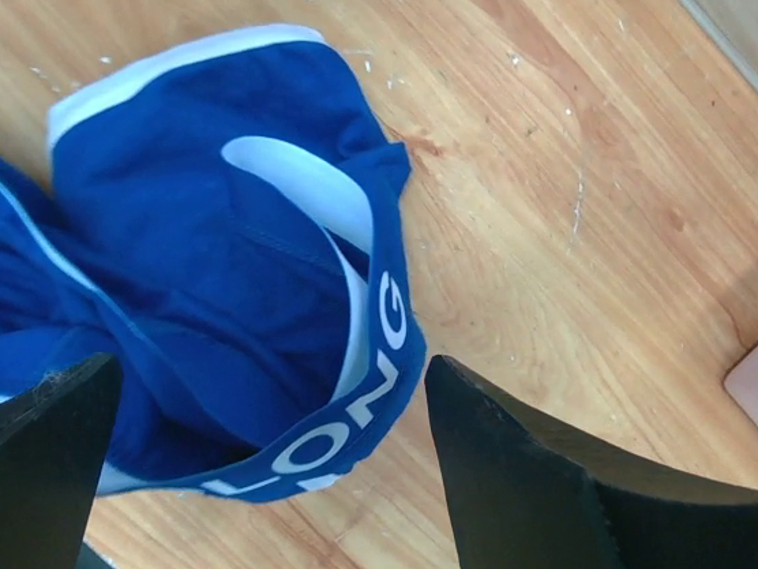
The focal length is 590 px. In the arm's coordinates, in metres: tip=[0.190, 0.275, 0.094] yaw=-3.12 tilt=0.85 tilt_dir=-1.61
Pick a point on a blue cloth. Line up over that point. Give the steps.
Blue cloth: at (187, 266)
Where the gripper would land: (269, 356)
Gap right in the picture ≈ -0.026 m
Gap up in the picture ≈ 0.028 m
Picture right, in the arm's axes = (cos(yaw), sin(yaw)) = (cos(-3.12), sin(-3.12)) = (-1.000, -0.022)
Picture up, in the arm's axes = (-sin(yaw), cos(yaw)) = (0.022, -1.000)
Move = gap right × picture right + gap up × picture up = -0.026 × (-1.000, -0.022) + 0.028 × (0.022, -1.000) = (0.027, -0.027) m
Target = tip + move = (0.190, 0.275) + (0.027, -0.027) = (0.217, 0.248) m
Length of the move = √(0.027² + (-0.027)²) = 0.038 m
Lined up before moving (within 0.02 m)? 0.038 ≥ 0.02, so no
